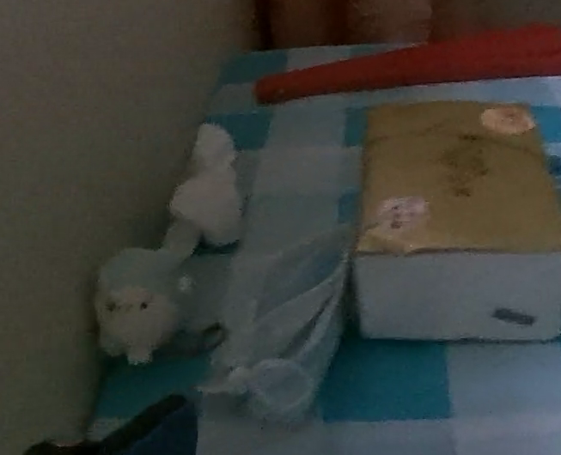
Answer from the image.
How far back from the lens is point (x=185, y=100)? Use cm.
45.6cm.
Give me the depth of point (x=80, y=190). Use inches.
11.6in.
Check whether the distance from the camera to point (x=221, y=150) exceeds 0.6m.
No.
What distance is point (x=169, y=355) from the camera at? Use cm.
30.9cm.
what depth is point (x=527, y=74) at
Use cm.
50.3cm.
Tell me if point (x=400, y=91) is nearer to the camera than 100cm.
Yes.
